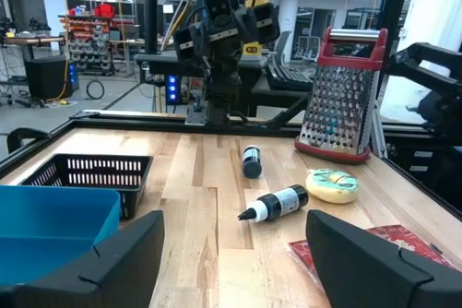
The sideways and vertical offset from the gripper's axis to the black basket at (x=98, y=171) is 18.8 centimetres left and 10.8 centimetres down.
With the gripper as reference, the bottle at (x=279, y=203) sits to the right.
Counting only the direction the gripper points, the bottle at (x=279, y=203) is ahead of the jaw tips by 27.2 centimetres.
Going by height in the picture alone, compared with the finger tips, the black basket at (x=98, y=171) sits higher.
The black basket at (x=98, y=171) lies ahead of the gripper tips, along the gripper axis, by 34.4 centimetres.
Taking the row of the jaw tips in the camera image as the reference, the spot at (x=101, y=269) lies below it.
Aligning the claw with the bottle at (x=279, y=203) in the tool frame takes 8.4 centimetres right and 12.8 centimetres down.
